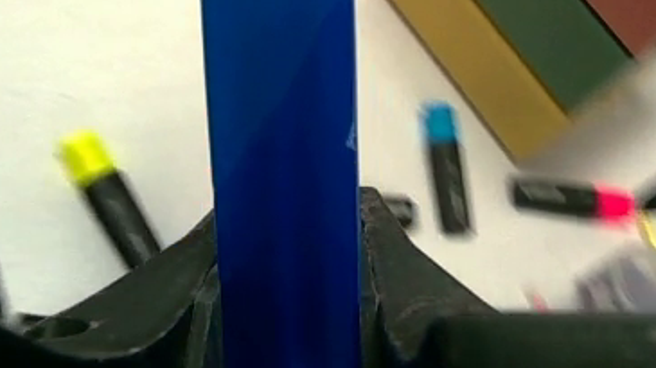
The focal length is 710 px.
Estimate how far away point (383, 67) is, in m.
0.583
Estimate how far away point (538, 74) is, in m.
0.515
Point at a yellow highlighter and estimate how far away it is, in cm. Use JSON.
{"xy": [88, 164], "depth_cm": 44.7}
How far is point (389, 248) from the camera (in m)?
0.105
